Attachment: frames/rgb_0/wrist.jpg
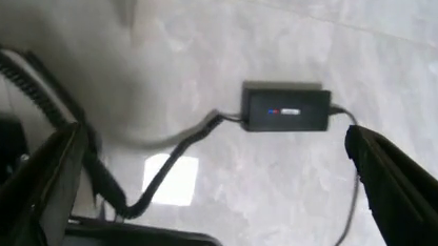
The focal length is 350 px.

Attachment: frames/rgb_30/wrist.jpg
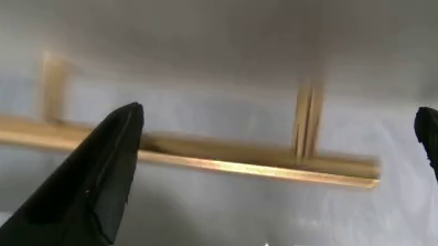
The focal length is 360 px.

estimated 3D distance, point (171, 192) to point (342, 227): 0.276 m
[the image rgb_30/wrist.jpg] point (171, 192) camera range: 0.590 m
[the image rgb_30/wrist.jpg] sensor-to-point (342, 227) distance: 0.545 m
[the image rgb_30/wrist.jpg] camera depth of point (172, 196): 0.590 m
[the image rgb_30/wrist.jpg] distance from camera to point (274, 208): 0.562 m
